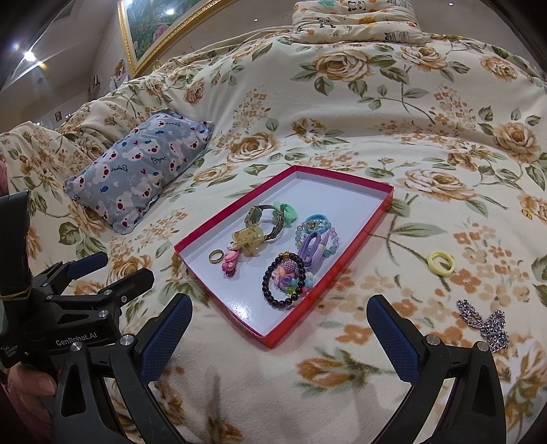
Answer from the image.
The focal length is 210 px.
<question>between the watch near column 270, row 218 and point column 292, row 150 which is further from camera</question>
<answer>Point column 292, row 150.</answer>
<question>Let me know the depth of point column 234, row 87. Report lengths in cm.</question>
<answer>~62.0 cm.</answer>
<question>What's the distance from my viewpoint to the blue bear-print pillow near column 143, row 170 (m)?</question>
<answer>~0.562 m.</answer>
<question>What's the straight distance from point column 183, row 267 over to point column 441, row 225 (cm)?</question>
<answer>~40.1 cm.</answer>
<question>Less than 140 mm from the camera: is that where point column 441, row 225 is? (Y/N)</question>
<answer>N.</answer>
